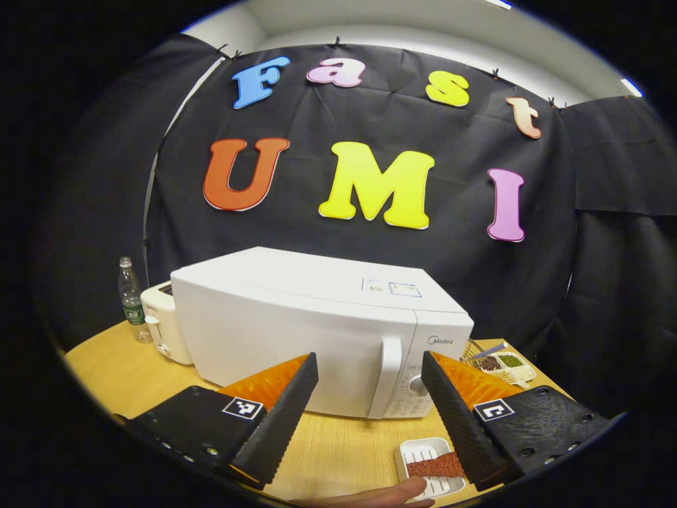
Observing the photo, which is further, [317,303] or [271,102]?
[271,102]

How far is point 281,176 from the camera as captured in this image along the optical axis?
0.664 m

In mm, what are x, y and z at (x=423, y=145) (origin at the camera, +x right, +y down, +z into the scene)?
(265, -411, 629)

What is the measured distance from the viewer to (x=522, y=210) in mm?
577

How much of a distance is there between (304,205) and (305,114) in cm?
37.6

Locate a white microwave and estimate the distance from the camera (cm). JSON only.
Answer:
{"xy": [295, 317], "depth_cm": 22.1}

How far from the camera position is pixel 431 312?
23.2 cm

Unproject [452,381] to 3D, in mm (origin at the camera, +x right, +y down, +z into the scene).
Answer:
(59, 80, 93)

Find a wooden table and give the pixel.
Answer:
(104,367)

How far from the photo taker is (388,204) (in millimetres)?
659

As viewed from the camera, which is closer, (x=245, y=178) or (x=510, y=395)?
(x=510, y=395)

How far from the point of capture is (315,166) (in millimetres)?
659

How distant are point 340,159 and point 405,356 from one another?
0.644 metres

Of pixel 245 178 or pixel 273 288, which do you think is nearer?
pixel 273 288

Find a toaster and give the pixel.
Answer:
(159, 321)

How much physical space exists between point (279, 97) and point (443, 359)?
94.0 cm

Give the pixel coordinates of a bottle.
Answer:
[130,289]

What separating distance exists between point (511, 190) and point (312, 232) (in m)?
0.693

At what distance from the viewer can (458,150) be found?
610 mm

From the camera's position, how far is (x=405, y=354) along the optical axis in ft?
0.701

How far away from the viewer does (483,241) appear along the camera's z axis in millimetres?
606
